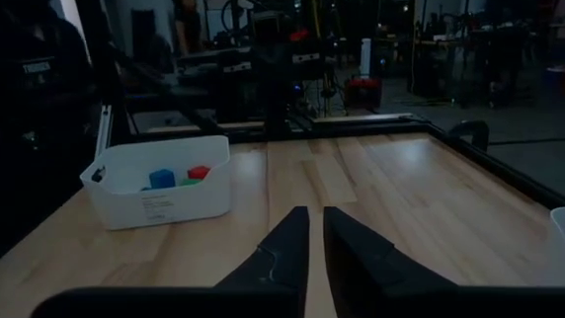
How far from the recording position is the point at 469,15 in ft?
13.788

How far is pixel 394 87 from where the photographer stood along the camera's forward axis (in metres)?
4.895

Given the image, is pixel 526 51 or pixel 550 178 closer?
pixel 550 178

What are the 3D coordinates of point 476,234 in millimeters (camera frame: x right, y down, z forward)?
(241, 94, 390)

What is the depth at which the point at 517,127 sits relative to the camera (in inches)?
128.78

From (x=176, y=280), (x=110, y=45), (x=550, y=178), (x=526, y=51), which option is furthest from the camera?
(x=526, y=51)

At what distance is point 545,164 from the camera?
249.1cm

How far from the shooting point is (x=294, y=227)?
8.6cm

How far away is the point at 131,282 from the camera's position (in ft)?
1.122

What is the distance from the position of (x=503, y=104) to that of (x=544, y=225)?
4550 millimetres

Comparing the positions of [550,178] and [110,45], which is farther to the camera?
[550,178]

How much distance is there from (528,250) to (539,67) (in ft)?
16.865

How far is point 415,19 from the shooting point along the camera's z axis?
4565mm

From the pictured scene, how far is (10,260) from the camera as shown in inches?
15.29

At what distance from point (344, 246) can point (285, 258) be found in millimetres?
20

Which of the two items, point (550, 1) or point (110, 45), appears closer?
point (110, 45)

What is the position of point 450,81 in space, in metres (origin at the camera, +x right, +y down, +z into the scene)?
(2.349, -1.080, 4.425)

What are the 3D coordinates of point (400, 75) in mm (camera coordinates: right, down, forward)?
(1788, -1262, 4829)

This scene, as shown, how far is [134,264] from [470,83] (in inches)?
192.91

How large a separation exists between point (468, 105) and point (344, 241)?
15.723 ft

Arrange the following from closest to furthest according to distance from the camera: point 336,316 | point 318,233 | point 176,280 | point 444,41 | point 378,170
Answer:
1. point 336,316
2. point 176,280
3. point 318,233
4. point 378,170
5. point 444,41

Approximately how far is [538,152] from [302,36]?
306.5cm

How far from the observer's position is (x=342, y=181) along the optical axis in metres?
0.544
